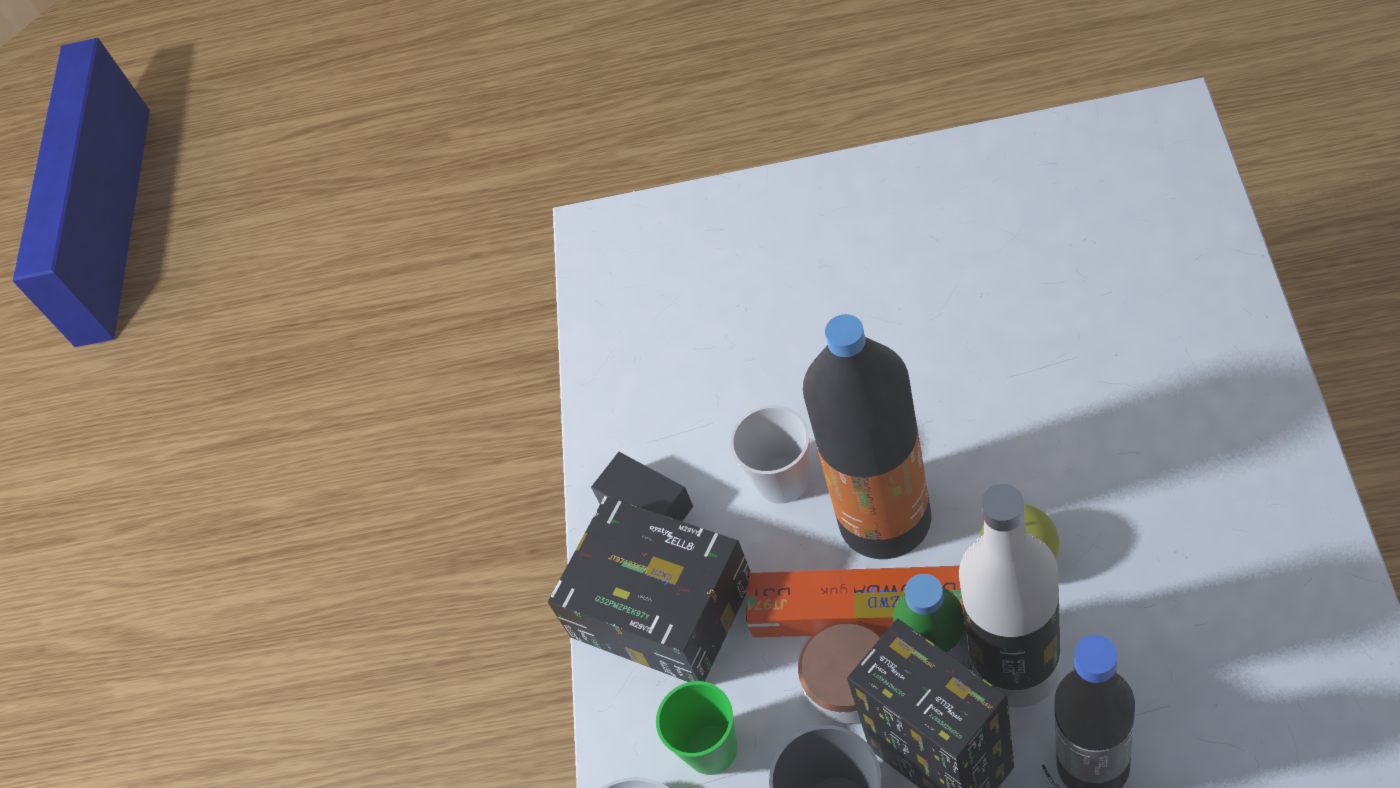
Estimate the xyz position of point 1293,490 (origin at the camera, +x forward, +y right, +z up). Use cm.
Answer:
(140.5, 53.4, -8.7)

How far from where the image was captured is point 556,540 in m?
2.318

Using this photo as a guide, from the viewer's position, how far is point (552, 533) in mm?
2326

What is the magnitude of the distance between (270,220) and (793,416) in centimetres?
161.6

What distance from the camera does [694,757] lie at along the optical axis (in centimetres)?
130.7

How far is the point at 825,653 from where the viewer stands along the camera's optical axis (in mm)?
1373

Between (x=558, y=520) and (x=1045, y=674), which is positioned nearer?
(x=1045, y=674)

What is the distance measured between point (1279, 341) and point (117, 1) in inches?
101.74

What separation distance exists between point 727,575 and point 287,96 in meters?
1.907

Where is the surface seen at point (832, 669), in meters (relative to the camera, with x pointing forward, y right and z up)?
(1.363, 0.116, -0.240)

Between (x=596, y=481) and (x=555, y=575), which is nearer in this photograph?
(x=596, y=481)

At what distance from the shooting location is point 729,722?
4.308 ft

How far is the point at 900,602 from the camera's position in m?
1.289

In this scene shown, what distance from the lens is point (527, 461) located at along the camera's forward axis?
2404mm

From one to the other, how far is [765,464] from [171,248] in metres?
1.668

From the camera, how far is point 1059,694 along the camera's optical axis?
119.4 cm

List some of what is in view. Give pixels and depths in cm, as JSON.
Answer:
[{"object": "bottle", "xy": [1094, 719], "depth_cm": 116.6}, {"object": "cup", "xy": [698, 726], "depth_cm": 138.8}]

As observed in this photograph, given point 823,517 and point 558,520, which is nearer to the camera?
point 823,517
